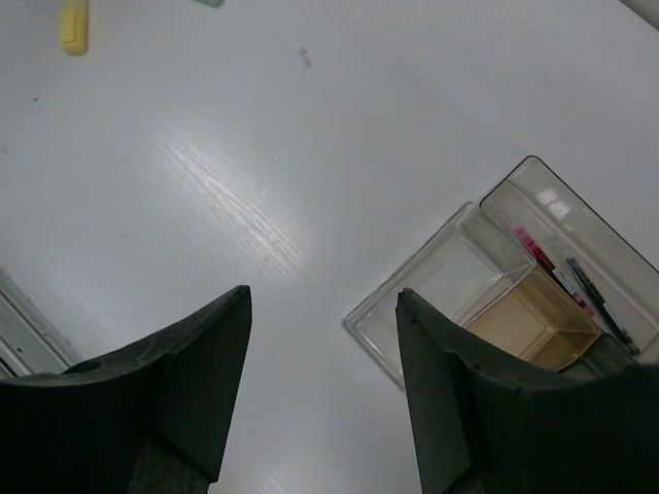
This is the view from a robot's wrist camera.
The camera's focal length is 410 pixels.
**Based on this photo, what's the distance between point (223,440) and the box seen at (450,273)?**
328 millimeters

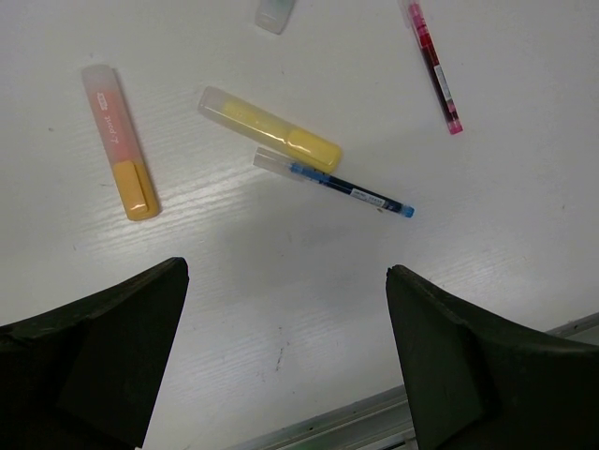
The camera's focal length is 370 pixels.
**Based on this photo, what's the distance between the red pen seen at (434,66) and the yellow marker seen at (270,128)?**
148 millimeters

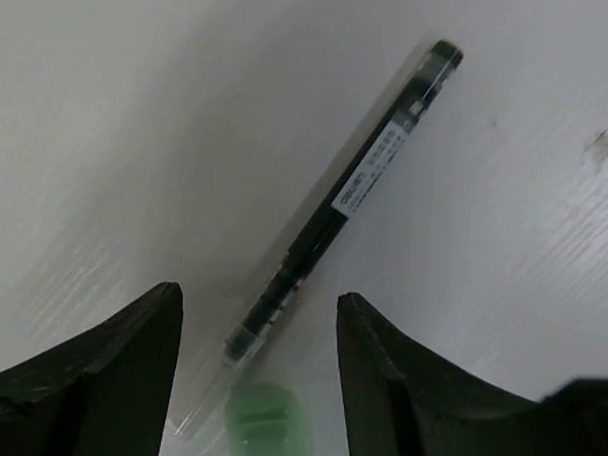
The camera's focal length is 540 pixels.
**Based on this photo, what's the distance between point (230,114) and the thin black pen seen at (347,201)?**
43 millimeters

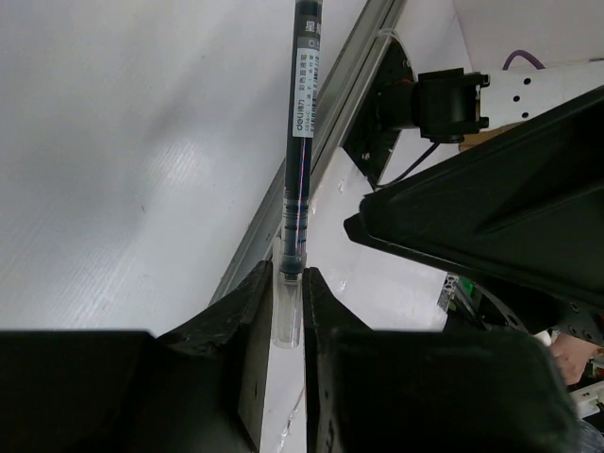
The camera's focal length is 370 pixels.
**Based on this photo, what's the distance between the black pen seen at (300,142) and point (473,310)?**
949 millimeters

